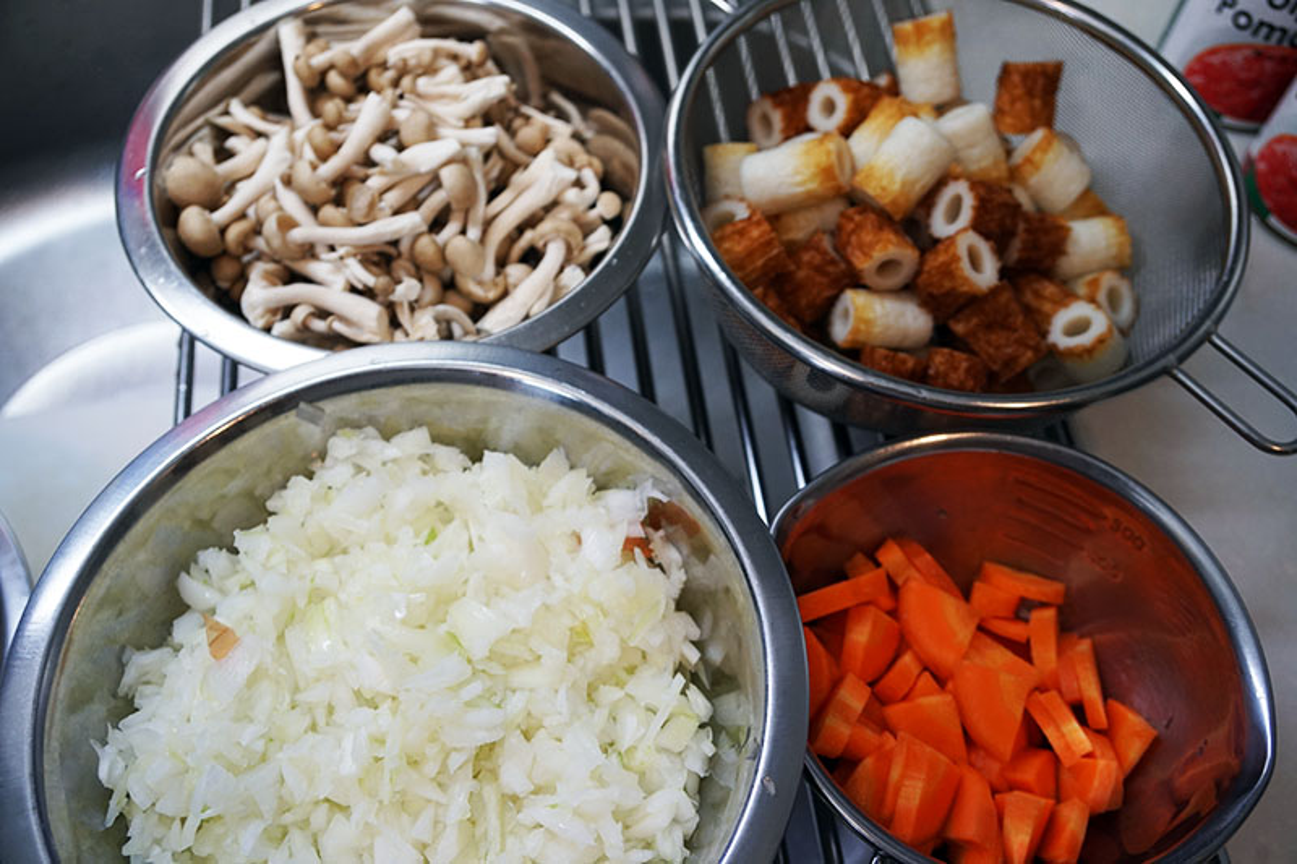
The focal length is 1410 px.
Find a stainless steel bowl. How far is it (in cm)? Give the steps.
Pixel: (1109, 603)
Opposite edges: (866, 453), (1270, 754)
Size in the image = √((1270 - 866)² + (754 - 453)²) = 504 px
Real size ≈ 14.6 cm
Depth = focal length × real size / size in the image = 1410 × 14.6 / 504 = 40.8 cm
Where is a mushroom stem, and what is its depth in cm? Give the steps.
Pixel: (310, 295)
Opposite edges: (243, 290), (386, 316)
Size in the image = √((386 - 243)² + (316 - 290)²) = 145 px
Real size ≈ 4.6 cm
Depth = focal length × real size / size in the image = 1410 × 4.6 / 145 = 44.7 cm
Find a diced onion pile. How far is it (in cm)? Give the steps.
Pixel: (420, 676)
Opposite edges: (94, 744), (697, 637)
Size in the image = √((697 - 94)² + (744 - 637)²) = 612 px
Real size ≈ 15.6 cm
Depth = focal length × real size / size in the image = 1410 × 15.6 / 612 = 35.9 cm
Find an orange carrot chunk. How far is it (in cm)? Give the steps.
Pixel: (921, 791)
Opposite edges: (918, 846), (926, 744)
Size in the image = √((926 - 918)² + (846 - 744)²) = 102 px
Real size ≈ 2.7 cm
Depth = focal length × real size / size in the image = 1410 × 2.7 / 102 = 37.3 cm
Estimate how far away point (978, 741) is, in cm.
39.4
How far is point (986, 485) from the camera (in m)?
0.418
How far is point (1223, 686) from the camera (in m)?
0.383
